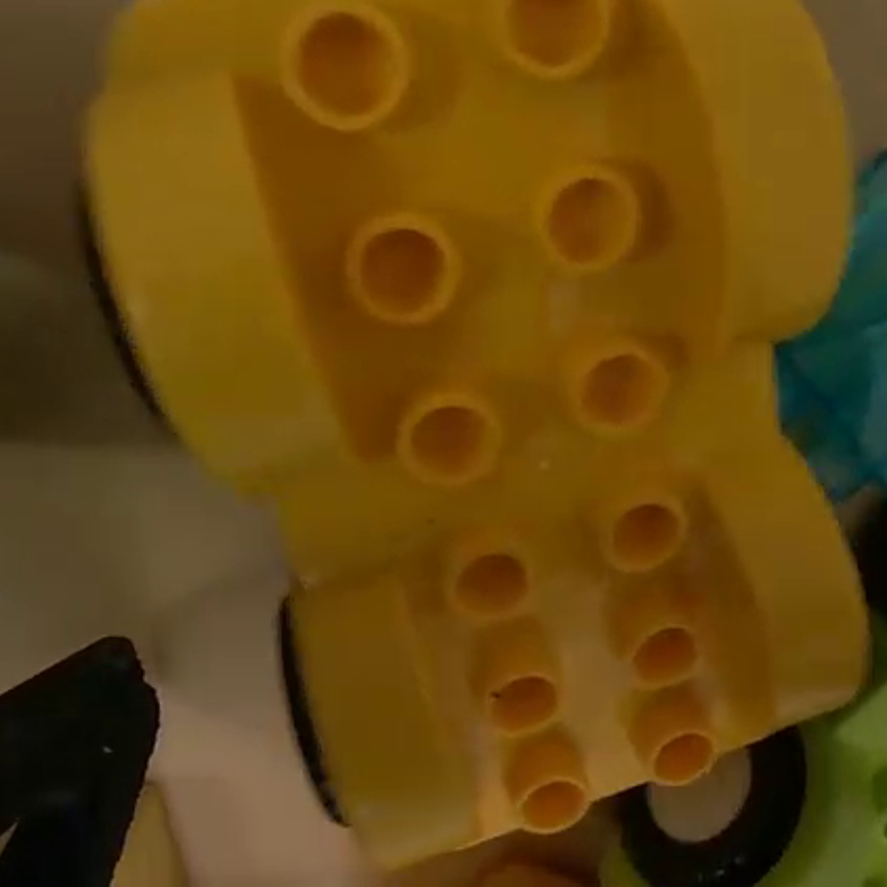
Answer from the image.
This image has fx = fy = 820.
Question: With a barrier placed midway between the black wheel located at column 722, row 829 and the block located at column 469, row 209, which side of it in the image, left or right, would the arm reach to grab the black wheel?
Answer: Right.

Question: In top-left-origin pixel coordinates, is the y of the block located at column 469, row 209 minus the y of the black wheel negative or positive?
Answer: Negative.

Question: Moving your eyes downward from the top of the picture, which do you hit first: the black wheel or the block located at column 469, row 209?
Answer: The block.

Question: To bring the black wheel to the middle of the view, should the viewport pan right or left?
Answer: Right.

